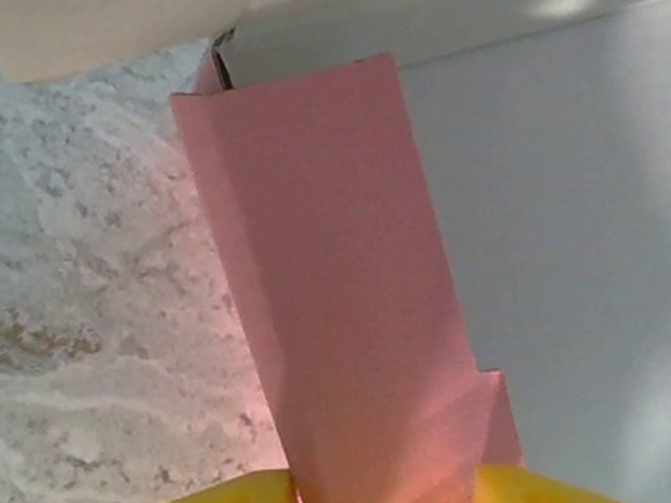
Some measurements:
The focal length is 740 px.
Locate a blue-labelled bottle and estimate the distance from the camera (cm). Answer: I don't see the blue-labelled bottle anywhere in the frame.
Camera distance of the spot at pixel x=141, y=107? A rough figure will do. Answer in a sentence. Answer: The camera's distance to the spot at pixel x=141, y=107 comes out to 11 centimetres.
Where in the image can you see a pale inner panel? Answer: x=662, y=214
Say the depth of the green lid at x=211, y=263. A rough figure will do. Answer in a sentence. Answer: I don't see the green lid anywhere in the frame.
